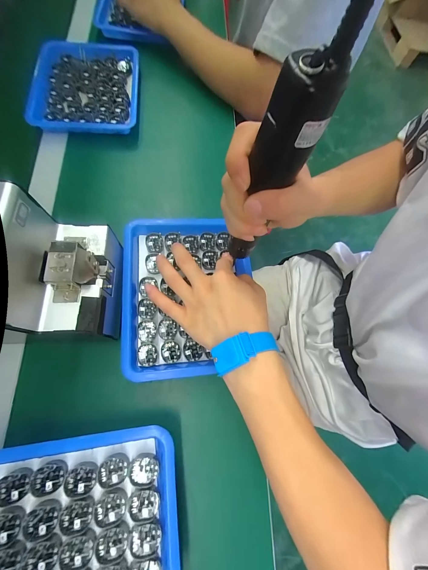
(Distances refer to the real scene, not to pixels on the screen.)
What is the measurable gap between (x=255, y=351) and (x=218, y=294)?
0.228ft

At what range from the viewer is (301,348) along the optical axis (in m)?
0.409

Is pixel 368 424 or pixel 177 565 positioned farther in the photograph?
pixel 368 424

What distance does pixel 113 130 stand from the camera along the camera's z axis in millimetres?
405

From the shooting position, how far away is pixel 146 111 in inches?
16.59

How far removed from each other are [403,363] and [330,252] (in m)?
0.248

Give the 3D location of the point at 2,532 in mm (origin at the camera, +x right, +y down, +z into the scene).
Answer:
(-185, 217, 207)

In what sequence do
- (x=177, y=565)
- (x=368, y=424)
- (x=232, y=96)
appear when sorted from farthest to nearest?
(x=232, y=96) → (x=368, y=424) → (x=177, y=565)

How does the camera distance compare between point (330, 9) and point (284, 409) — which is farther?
point (330, 9)

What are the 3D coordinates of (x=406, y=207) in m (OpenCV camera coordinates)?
(0.215, -0.087, 0.263)

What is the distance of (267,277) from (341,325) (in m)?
0.161

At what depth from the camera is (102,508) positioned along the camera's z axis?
0.719 ft

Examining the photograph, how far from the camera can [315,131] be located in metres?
0.142

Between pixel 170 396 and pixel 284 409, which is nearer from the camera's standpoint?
pixel 284 409

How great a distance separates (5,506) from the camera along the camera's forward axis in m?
0.211

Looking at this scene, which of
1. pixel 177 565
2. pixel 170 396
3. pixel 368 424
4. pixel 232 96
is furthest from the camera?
pixel 232 96

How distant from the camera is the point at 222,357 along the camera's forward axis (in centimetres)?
21.9

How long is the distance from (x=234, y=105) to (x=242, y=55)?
0.078m

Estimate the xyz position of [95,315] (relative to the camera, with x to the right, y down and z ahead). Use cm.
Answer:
(-11.8, 3.0, 23.5)

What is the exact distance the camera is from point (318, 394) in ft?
1.309

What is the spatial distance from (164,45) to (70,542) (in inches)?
31.24

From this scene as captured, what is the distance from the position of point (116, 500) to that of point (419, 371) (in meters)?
0.303

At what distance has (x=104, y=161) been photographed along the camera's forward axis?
15.53 inches
